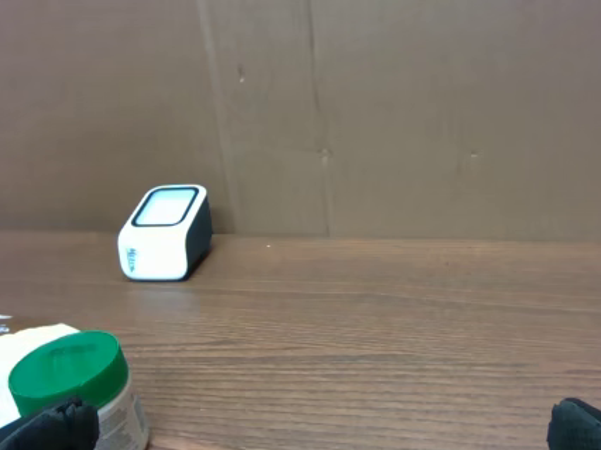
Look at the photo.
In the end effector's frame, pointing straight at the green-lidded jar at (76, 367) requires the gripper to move down.
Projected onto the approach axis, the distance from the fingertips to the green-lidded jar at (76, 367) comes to 15.7 centimeters.
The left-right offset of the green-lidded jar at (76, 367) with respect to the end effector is 16.1 centimeters left.
